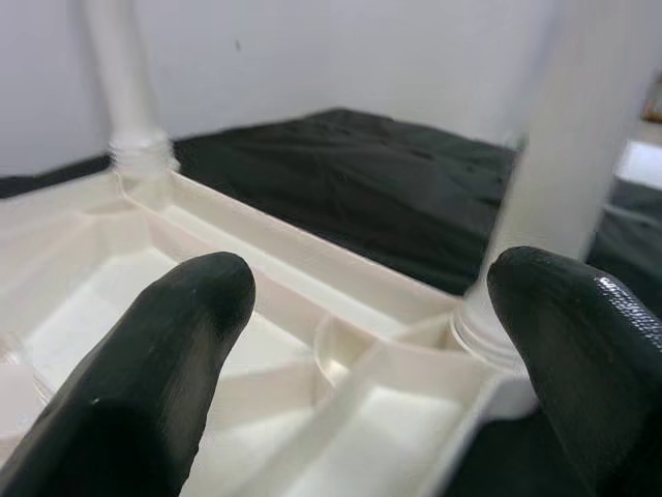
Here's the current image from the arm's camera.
<question>Is the spot at <68, 329> at less than 12 centimeters from the camera? (yes/no)</question>
<answer>No.</answer>
<question>In terms of distance from the camera, by what margin does the spot at <395, 367> exceed the spot at <565, 444>? No need to be exact.</question>
<answer>14 centimeters.</answer>
<question>Report the depth value at the spot at <579, 41>. No need to be exact.</question>
<answer>14 centimeters.</answer>
<question>Measure the spot at <579, 41> to the spot at <68, 329>, straight line. No need to be exact.</question>
<answer>30 centimeters.</answer>
<question>Give me the range from the camera to the spot at <118, 105>. No need to be exact.</question>
<answer>33 centimeters.</answer>
<question>Where along the depth axis is the spot at <541, 350>, counting from the camera? No need to be exact.</question>
<answer>8 centimeters.</answer>
